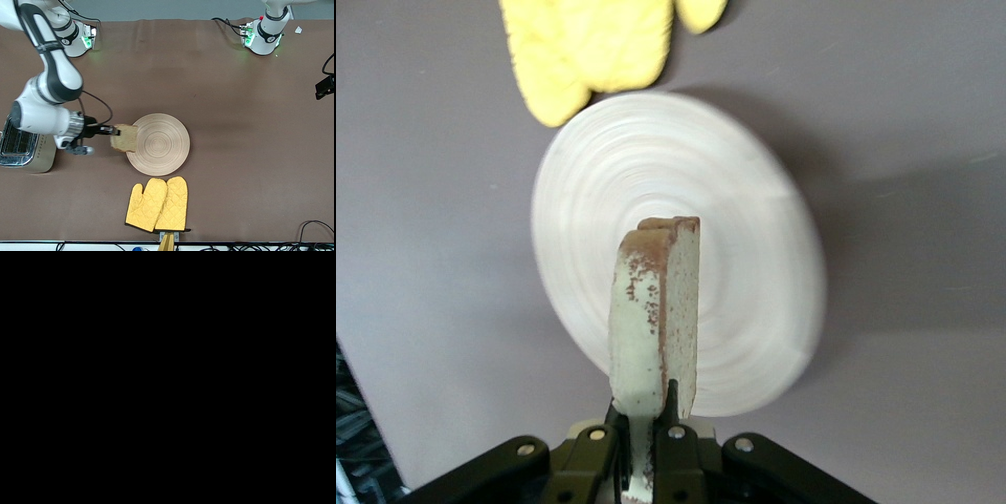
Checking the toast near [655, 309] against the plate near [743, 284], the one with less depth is the toast.
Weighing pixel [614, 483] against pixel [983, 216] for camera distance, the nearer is pixel [614, 483].
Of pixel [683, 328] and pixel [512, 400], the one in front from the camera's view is pixel [683, 328].
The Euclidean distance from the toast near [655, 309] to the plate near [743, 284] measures 229mm.
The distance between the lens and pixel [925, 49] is 245mm.
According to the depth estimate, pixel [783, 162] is 315mm from the camera.
